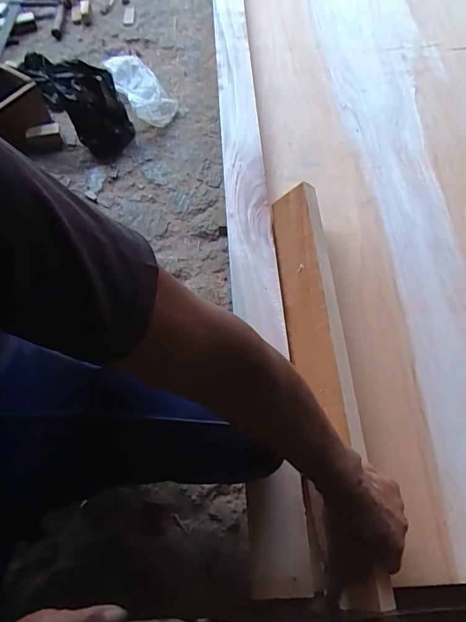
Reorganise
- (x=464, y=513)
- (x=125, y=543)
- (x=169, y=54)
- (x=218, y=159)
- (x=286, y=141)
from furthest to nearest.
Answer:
1. (x=169, y=54)
2. (x=218, y=159)
3. (x=286, y=141)
4. (x=125, y=543)
5. (x=464, y=513)

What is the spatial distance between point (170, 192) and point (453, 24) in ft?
2.546

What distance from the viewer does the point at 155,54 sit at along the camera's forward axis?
44.14 inches

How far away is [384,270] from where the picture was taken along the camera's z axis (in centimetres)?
71.5

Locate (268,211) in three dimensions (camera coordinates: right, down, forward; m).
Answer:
(0.062, -0.173, 0.757)

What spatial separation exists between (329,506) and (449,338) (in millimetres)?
341

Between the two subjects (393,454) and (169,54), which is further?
(169,54)

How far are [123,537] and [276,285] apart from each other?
436mm

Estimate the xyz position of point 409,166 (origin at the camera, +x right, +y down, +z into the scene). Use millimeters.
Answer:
(337, -277, 827)

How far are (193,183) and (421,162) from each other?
459mm

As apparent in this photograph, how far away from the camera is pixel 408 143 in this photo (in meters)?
0.846

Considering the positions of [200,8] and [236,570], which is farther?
[200,8]

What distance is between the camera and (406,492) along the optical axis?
0.558 meters

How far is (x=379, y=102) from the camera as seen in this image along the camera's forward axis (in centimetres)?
93.5

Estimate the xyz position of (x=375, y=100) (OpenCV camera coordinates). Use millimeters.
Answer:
(317, -470, 965)

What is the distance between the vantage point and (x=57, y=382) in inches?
17.91

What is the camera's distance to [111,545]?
0.618 m

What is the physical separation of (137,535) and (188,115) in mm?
874

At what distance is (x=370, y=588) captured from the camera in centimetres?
45.1

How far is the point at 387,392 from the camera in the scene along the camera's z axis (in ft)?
2.052

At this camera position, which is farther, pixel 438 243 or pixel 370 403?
pixel 438 243

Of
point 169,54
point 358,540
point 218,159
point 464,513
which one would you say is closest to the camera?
point 358,540

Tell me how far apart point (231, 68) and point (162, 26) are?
0.383 m
